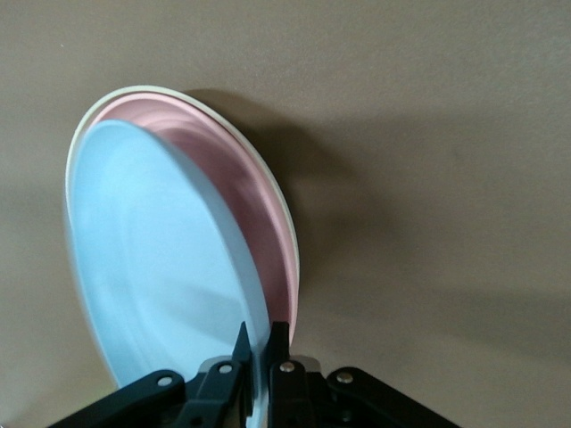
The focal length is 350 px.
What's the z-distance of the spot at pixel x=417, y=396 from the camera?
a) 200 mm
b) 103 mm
a) 200 mm

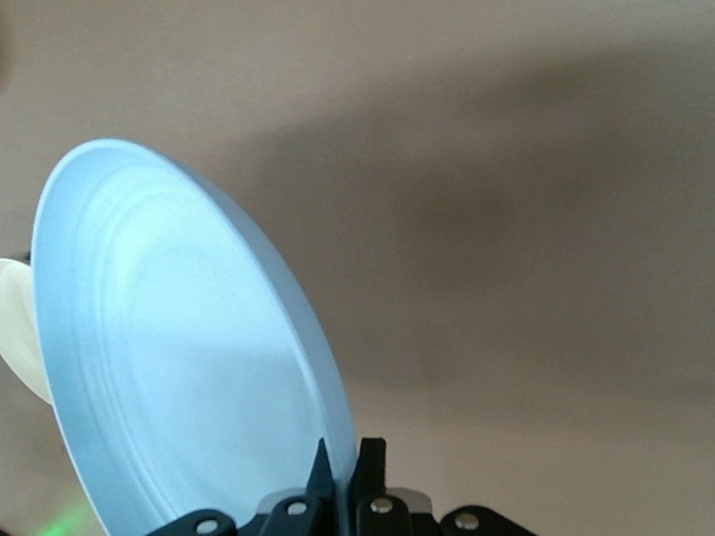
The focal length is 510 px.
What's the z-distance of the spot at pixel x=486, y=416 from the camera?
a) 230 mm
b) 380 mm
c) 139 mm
b) 380 mm

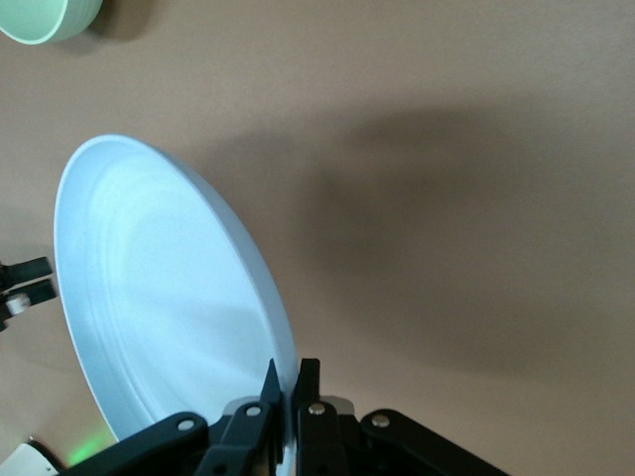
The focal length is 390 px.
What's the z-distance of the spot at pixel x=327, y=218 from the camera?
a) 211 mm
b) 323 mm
b) 323 mm

